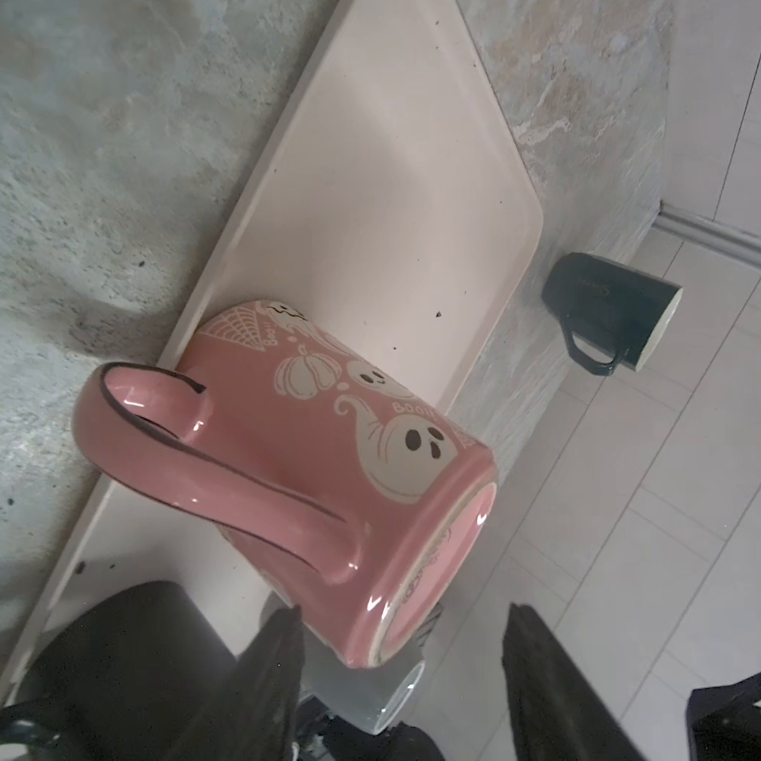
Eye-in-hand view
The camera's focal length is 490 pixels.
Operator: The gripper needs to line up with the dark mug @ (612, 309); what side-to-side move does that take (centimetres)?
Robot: right 20.1
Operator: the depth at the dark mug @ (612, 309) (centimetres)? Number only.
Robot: 46.1
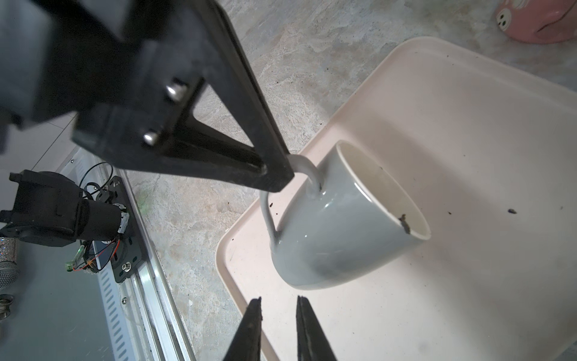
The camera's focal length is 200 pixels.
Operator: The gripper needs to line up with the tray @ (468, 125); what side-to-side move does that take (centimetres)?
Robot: right 20.4
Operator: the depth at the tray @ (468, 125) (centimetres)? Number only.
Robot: 21.3
